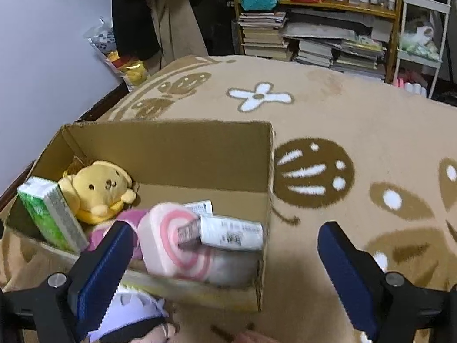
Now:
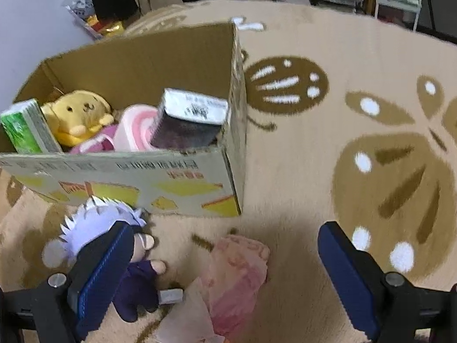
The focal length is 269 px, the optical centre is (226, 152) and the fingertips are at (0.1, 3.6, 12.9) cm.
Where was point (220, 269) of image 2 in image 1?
out of view
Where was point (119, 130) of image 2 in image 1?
[144, 223]
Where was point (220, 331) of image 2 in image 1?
out of view
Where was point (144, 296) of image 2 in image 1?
out of view
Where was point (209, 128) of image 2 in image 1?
[243, 253]
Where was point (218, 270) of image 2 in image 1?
out of view
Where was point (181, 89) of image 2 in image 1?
[211, 191]
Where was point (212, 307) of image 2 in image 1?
out of view
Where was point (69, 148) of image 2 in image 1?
[90, 226]
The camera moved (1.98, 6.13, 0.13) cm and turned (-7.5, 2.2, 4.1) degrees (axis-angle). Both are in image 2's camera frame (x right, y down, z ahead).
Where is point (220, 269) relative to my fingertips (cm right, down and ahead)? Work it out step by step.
In image 1: out of view, so can't triangulate
Depth by eye ≈ 19.0 cm
Right of the camera ≈ -0.4 cm
Down from the camera ≈ 8.9 cm
Offset = (right, down, depth) − fingertips = (-0.4, 8.9, 19.0) − (0.1, 3.6, 12.9) = (-0.5, 5.3, 6.1) cm
Is that point where the fingertips would close? no
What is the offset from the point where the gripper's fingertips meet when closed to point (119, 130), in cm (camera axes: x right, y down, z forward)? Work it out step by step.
In image 1: (144, 223)
Lens distortion: too large to triangulate
Depth by eye ≈ 22.6 cm
Right of the camera ≈ -9.5 cm
Down from the camera ≈ -2.0 cm
Offset = (right, down, depth) − fingertips = (-9.5, -2.0, 22.6) − (0.1, 3.6, 12.9) = (-9.6, -5.6, 9.7) cm
Is that point where the fingertips would close? no
